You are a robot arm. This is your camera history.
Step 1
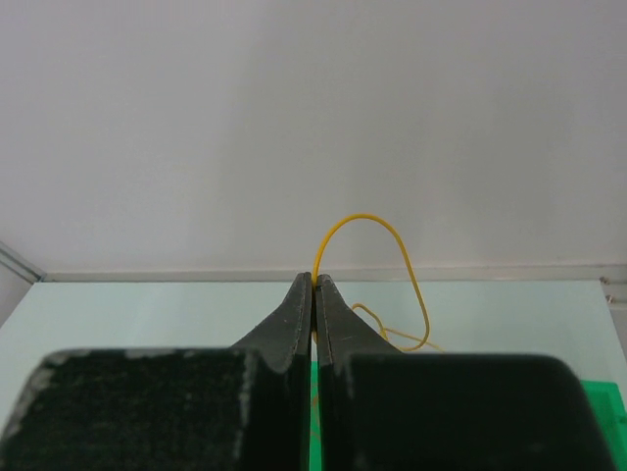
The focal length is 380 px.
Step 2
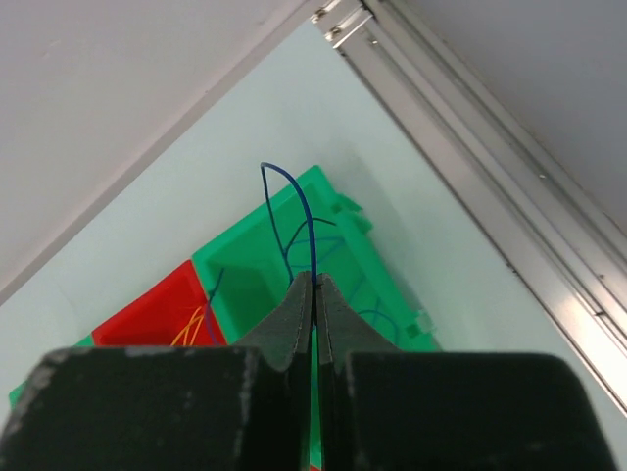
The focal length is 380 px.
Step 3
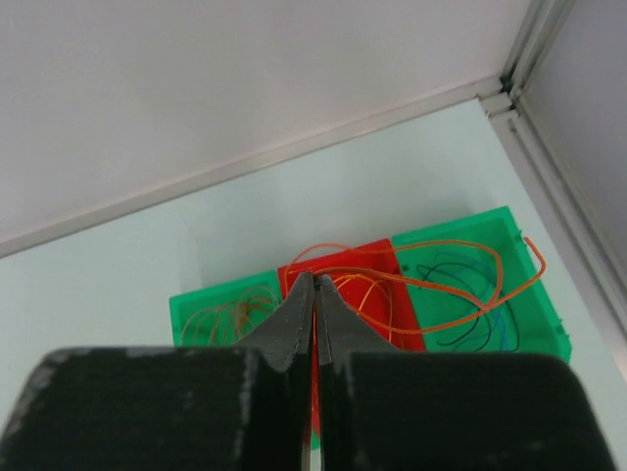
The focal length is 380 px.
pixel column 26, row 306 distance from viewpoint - 0.53 m
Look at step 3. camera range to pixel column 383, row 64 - 0.45 m
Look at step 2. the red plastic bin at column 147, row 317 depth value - 0.32 m
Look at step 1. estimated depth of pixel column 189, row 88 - 0.44 m
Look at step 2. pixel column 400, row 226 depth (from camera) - 0.31 m
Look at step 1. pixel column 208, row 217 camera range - 0.61 m
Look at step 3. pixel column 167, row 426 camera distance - 0.03 m
